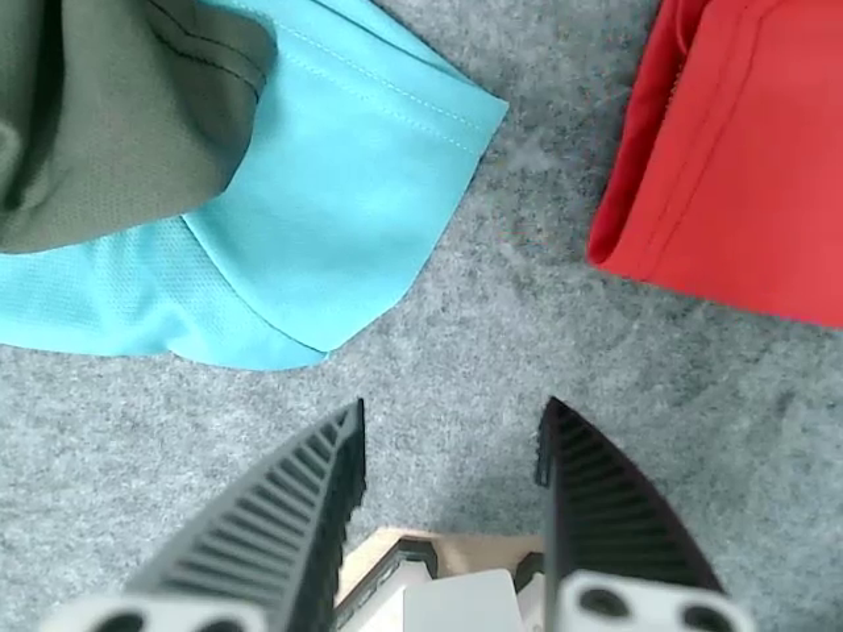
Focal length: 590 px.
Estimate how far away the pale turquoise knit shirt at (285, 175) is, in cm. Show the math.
Actual size: about 13.0 cm
Opposite edges: (134, 354), (408, 30)
Size in pixels = sqrt((408 - 134)^2 + (354 - 30)^2) = 424 px
Depth = focal length * actual size / size in pixels = 590 * 13.0 / 424 = 18.1 cm
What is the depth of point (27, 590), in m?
0.241
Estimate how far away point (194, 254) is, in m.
0.175
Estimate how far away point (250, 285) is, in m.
0.178
